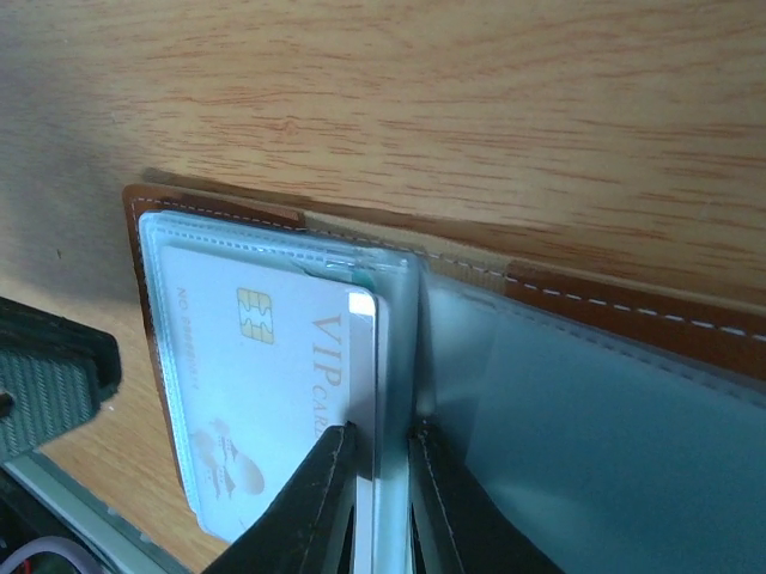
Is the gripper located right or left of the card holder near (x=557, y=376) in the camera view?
Left
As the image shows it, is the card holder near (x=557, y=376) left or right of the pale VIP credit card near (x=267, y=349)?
Right
